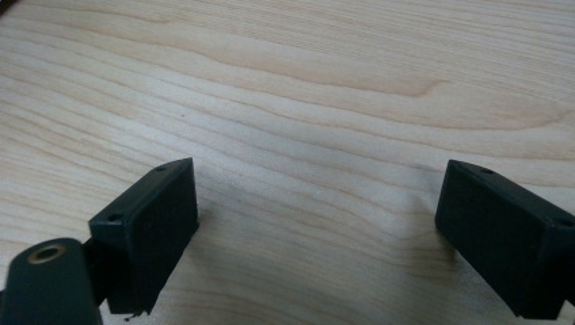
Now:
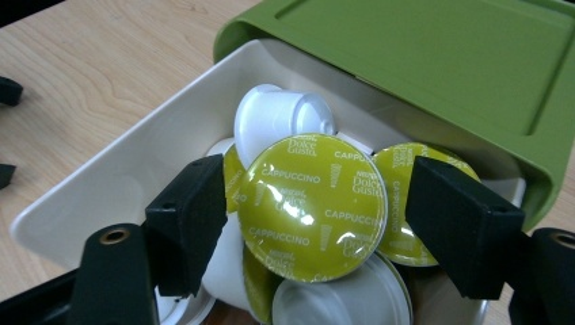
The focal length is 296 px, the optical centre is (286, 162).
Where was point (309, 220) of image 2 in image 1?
out of view
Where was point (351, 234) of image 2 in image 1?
out of view
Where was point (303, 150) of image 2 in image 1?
out of view
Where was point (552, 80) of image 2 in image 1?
out of view
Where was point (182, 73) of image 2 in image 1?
out of view
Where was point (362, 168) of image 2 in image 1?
out of view
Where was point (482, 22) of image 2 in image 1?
out of view
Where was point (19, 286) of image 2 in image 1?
out of view
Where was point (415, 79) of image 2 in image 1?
out of view
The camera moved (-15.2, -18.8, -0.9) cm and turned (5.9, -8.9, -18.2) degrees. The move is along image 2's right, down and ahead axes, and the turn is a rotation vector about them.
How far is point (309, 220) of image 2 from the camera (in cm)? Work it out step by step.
Same point in image 1: out of view, so can't triangulate
Depth: about 10.0 cm
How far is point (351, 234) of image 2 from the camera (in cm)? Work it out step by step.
Same point in image 1: out of view, so can't triangulate
Depth: about 9.8 cm
